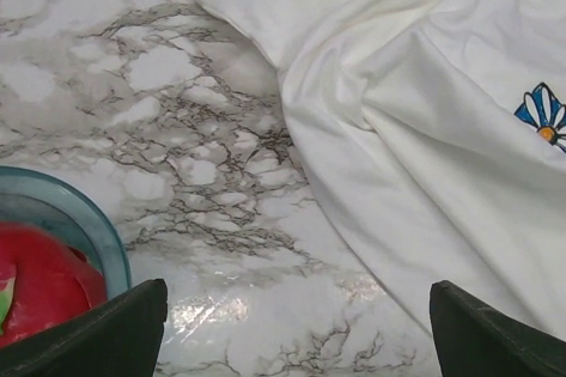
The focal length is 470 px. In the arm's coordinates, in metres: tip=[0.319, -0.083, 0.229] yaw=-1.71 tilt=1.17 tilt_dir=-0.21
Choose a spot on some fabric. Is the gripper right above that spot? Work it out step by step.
Fabric: at (490, 114)
Going straight down, the gripper lands at: (261, 338)
Gap right in the image ≈ 0.165 m
Gap up in the image ≈ 0.163 m
Image right, in the arm's axes = (cos(yaw), sin(yaw)) = (cos(-1.71), sin(-1.71)) = (-0.139, -0.990)
Image up, in the arm's axes = (-sin(yaw), cos(yaw)) = (0.990, -0.139)
Move = gap right × image right + gap up × image up = 0.165 × (-0.139, -0.990) + 0.163 × (0.990, -0.139) = (0.138, -0.186) m
Target = tip + move = (0.319, -0.083) + (0.138, -0.186) = (0.457, -0.269) m
Distance to move = √(0.138² + (-0.186)²) = 0.232 m
Lined up (within 0.02 m)? 0.232 ≥ 0.02, so no
